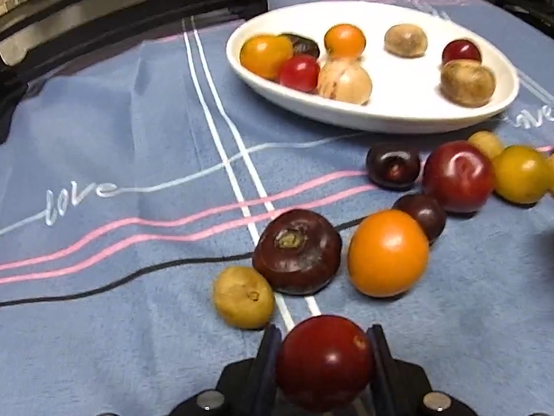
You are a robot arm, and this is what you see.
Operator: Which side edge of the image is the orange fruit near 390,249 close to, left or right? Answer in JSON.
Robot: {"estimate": "right"}
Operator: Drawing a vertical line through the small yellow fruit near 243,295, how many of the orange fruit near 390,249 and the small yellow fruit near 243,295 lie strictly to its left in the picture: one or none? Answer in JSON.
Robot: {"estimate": "none"}
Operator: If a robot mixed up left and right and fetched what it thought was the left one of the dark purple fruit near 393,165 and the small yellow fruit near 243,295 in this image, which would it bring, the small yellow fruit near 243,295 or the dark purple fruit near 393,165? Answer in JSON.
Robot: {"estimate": "the dark purple fruit"}
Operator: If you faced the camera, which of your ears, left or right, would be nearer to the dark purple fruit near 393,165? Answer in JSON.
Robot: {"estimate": "left"}
